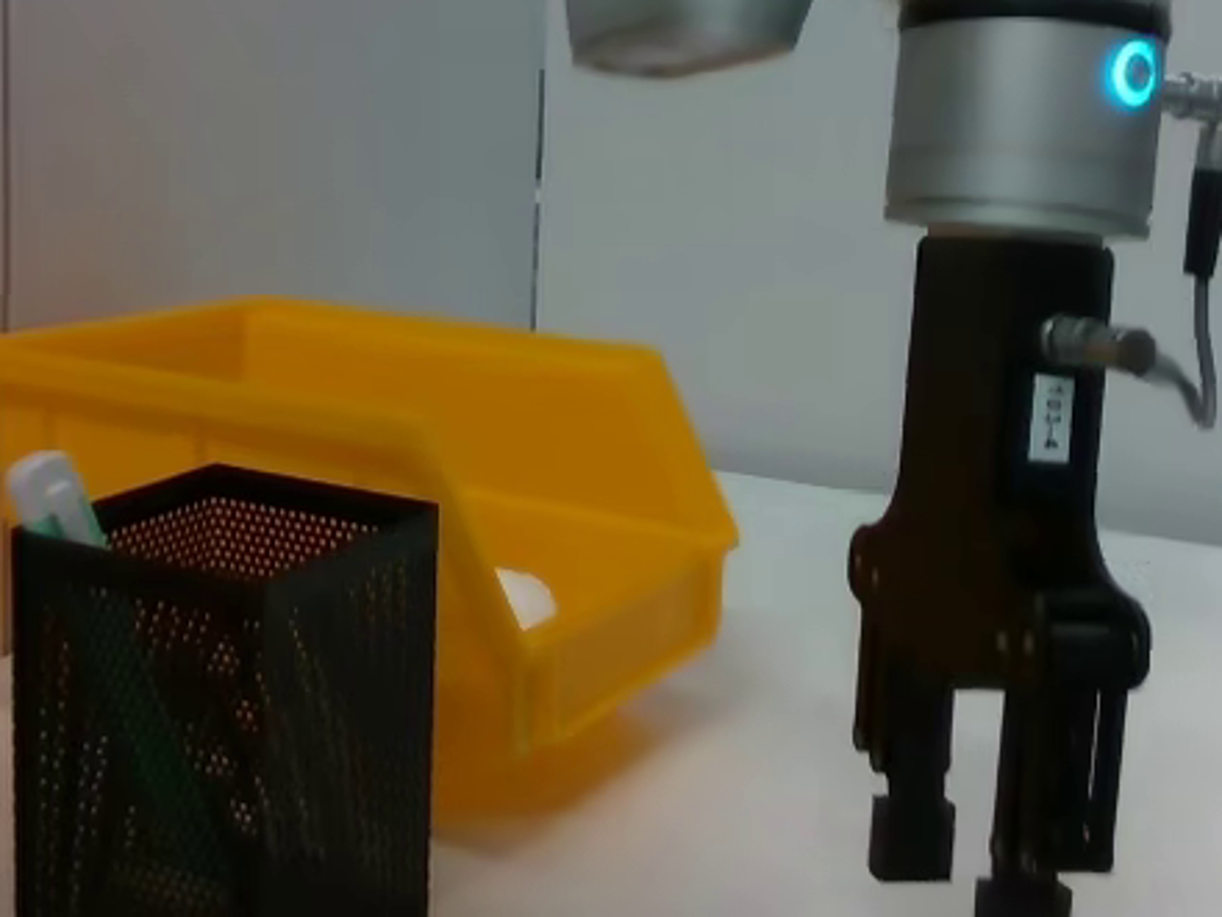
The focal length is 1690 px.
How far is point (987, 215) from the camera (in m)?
0.319
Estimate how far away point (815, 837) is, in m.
0.491
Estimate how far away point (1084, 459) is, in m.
0.328
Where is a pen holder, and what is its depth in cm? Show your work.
Position in the image: (223, 668)
Endpoints: (15, 691), (431, 691)
Size in pixels = 431 − 15 = 416 px
Real size ≈ 9.7 cm
Depth = focal length × real size ÷ size in pixels = 1690 × 9.7 ÷ 416 = 39.4 cm
